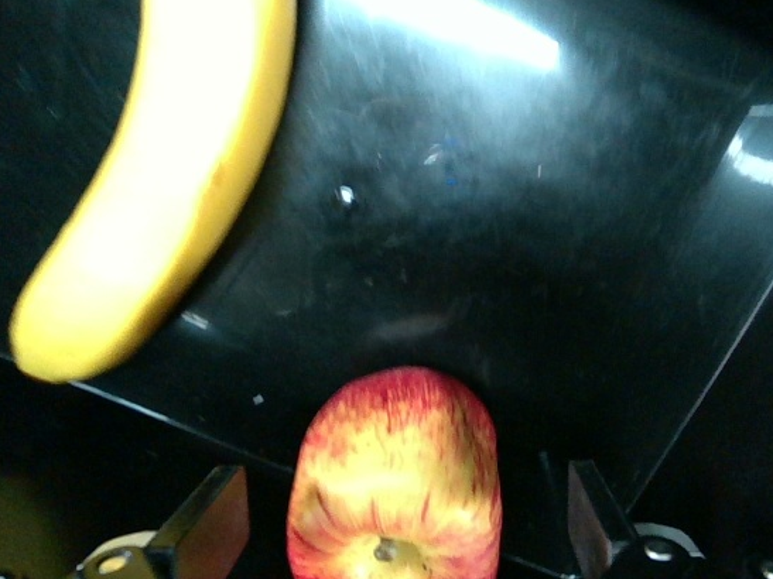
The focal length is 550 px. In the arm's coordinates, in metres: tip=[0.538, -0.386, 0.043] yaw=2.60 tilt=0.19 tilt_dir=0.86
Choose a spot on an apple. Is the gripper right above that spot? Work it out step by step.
Apple: at (394, 496)
Where the gripper would land: (410, 475)
Error right in the picture ≈ -0.003 m
Error up in the picture ≈ 0.009 m (as if seen from straight overhead; perspective puts the point's pixel below the landing spot)
Picture right, in the arm's axes = (cos(yaw), sin(yaw)) = (cos(2.60), sin(2.60)) = (-0.857, 0.516)
Picture up, in the arm's axes = (-sin(yaw), cos(yaw)) = (-0.516, -0.857)
Move = error right * picture right + error up * picture up = -0.003 * (-0.857, 0.516) + 0.009 * (-0.516, -0.857) = (-0.002, -0.009) m
Goal = tip + move = (0.538, -0.386) + (-0.002, -0.009) = (0.536, -0.395) m
Length of the move = sqrt((-0.002)^2 + (-0.009)^2) = 0.009 m
Lined up (within 0.02 m)? 0.009 < 0.02, so yes
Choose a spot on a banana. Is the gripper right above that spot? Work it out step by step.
Banana: at (175, 177)
Where the gripper would land: (410, 475)
Error right in the picture ≈ -0.063 m
Error up in the picture ≈ 0.089 m
Picture right, in the arm's axes = (cos(yaw), sin(yaw)) = (cos(2.60), sin(2.60)) = (-0.857, 0.516)
Picture up, in the arm's axes = (-sin(yaw), cos(yaw)) = (-0.516, -0.857)
Move = error right * picture right + error up * picture up = -0.063 * (-0.857, 0.516) + 0.089 * (-0.516, -0.857) = (0.008, -0.109) m
Goal = tip + move = (0.538, -0.386) + (0.008, -0.109) = (0.546, -0.495) m
Length of the move = sqrt(0.008^2 + (-0.109)^2) = 0.109 m
Lined up (within 0.02 m)? 0.109 >= 0.02, so no
